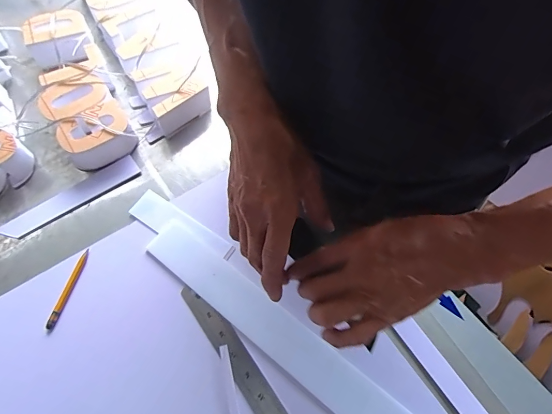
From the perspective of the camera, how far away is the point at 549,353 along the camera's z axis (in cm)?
104.4

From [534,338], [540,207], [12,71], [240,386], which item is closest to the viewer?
[540,207]

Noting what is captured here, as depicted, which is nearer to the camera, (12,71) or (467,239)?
(467,239)

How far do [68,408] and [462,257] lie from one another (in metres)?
0.410

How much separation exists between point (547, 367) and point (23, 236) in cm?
130.8

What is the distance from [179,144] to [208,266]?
195 mm

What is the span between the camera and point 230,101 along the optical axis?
319 mm

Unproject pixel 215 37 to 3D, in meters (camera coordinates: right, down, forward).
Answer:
(-0.052, -0.146, 0.321)

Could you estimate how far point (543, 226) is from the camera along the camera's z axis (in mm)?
274

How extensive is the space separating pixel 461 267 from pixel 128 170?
0.404 metres

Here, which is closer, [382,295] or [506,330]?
[382,295]

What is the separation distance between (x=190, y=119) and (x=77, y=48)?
0.612 feet

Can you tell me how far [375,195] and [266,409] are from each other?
0.249 meters

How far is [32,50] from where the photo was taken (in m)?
0.517

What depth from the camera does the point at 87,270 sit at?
0.433 meters

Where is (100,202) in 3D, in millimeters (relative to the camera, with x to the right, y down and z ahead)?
(-224, -6, 474)

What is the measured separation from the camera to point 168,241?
451 mm

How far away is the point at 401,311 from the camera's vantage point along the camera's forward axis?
0.294 m

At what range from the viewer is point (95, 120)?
1.546 ft

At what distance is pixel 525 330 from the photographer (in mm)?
1065

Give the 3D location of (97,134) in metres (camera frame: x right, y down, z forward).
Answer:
(-0.222, -0.090, 0.462)

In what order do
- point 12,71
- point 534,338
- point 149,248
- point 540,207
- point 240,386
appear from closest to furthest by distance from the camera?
point 540,207 → point 240,386 → point 149,248 → point 12,71 → point 534,338

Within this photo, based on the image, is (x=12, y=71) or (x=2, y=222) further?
(x=12, y=71)
